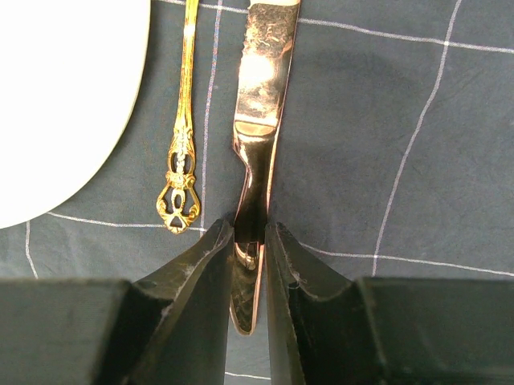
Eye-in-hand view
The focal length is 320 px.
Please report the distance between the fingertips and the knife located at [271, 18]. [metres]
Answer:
I estimate 0.089 metres.
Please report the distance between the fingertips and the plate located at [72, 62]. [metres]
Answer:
I estimate 0.100 metres.
